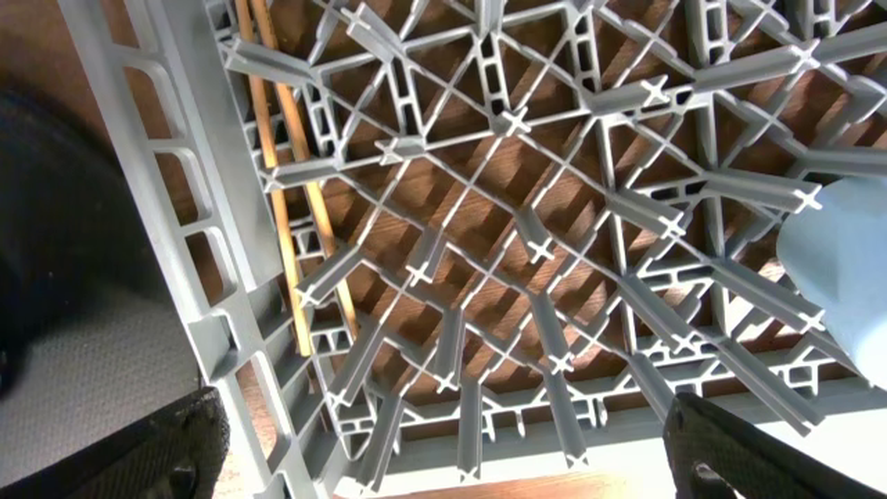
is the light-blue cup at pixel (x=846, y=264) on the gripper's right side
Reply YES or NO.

YES

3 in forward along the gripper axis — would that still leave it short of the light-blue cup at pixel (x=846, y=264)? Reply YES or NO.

YES

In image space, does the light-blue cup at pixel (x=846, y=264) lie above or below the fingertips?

above

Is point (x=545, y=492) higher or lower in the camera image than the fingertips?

lower

